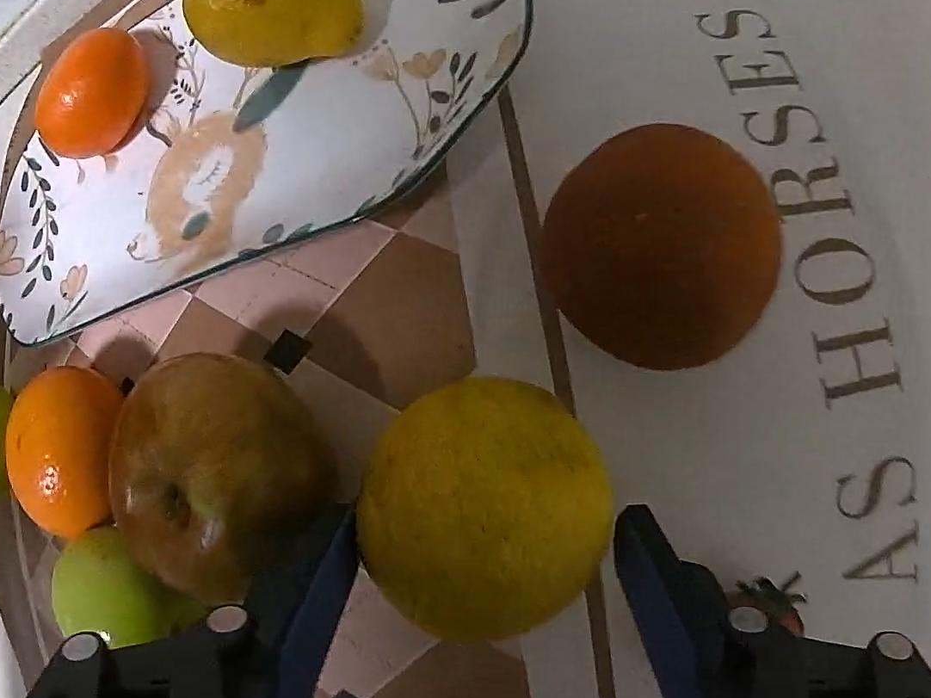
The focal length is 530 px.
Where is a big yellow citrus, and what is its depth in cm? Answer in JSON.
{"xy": [484, 509], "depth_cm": 9.3}
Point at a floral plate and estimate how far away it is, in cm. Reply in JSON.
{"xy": [333, 155], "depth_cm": 15.7}
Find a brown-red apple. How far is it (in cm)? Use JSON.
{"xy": [213, 470], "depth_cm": 10.5}
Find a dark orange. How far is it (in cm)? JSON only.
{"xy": [662, 245], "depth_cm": 9.6}
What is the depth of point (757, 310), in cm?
10.0
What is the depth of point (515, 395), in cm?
10.7
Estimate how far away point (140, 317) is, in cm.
17.9
